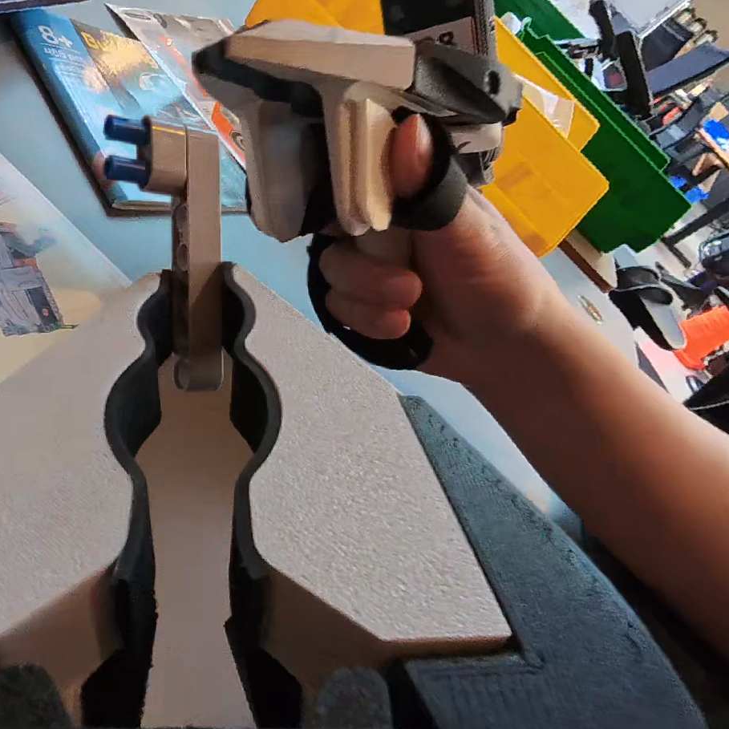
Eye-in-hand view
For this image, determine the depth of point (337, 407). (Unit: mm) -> The depth is 95 mm.
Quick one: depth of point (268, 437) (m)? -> That's 0.089 m.
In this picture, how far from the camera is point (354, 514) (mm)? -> 80 mm or so.
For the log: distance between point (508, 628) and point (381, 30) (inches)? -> About 18.3 in apart.
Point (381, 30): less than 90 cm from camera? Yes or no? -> Yes
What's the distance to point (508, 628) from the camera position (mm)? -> Roughly 72 mm.
